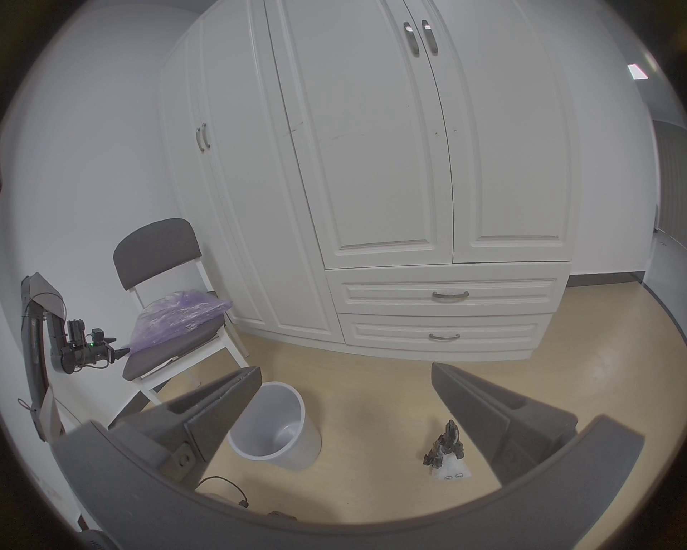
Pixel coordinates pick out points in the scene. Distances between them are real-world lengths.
How far is it from the point at (471, 362) over to the point at (496, 196)? 62.7 centimetres
The point at (194, 140) — depth? 53.7 centimetres
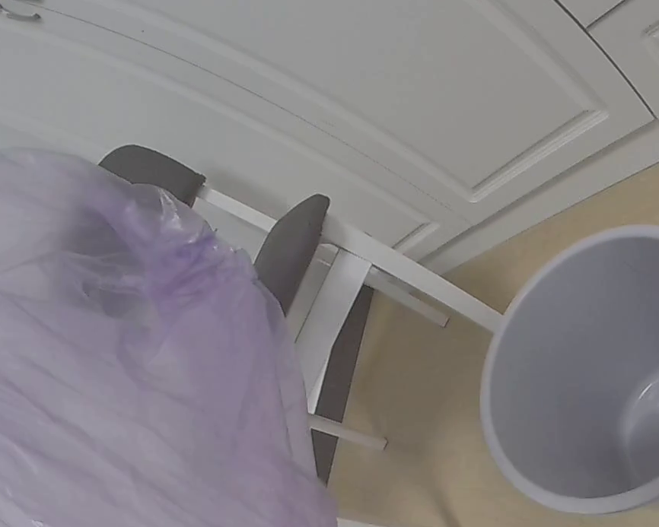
How far is it from the point at (446, 403) over to the point at (600, 58)? 64.5 centimetres
The point at (446, 403) — depth? 72.8 centimetres
